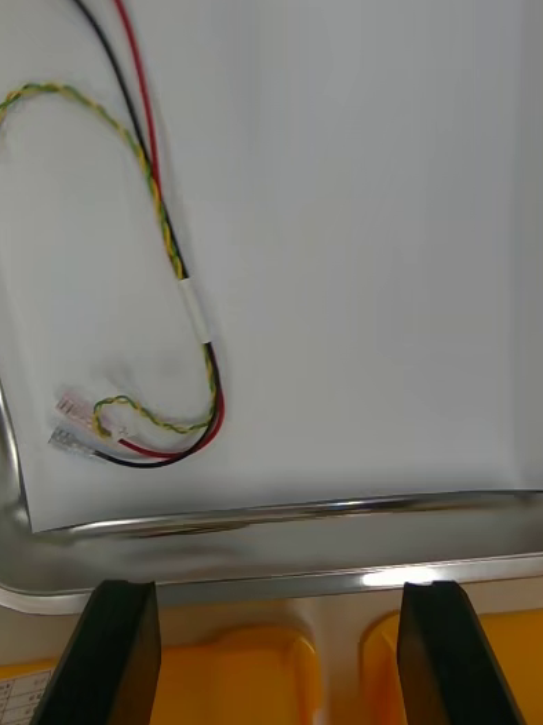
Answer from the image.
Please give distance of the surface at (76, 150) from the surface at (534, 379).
18.1cm
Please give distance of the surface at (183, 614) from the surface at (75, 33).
23.3cm
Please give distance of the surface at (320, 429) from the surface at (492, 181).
10.8cm
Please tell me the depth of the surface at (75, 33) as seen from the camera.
15.9cm
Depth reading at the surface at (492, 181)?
17.7cm
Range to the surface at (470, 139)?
17.2cm
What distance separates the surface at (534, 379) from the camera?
20.4cm
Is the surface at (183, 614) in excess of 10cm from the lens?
yes
